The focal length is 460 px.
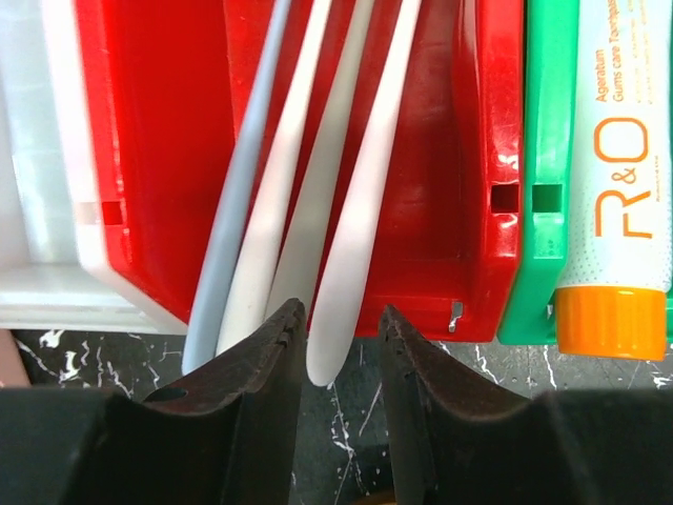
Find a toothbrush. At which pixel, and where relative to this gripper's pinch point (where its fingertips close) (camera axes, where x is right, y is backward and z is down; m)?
[357, 210], offset (0.005, 0.003, -0.032)

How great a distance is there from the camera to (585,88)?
0.128 m

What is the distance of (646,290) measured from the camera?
4.55 inches

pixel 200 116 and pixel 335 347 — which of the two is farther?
pixel 200 116

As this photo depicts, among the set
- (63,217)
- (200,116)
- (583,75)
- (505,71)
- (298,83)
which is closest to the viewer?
(505,71)

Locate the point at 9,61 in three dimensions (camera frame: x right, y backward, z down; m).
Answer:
(-0.157, -0.220, -0.092)

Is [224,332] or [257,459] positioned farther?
[224,332]

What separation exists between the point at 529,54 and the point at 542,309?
0.243 ft

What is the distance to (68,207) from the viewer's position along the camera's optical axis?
0.228m

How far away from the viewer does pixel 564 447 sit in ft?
0.100

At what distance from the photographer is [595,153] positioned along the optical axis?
12.3 centimetres

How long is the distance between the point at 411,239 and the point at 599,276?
8.4 cm

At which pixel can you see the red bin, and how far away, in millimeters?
(162, 158), 149 millimeters

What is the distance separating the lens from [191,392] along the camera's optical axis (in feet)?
0.240

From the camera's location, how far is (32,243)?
23.6 cm

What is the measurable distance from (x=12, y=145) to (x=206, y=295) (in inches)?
6.06

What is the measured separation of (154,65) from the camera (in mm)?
144

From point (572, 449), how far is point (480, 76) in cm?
9.9

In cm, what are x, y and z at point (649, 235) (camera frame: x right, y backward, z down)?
(8.2, -11.6, -0.5)
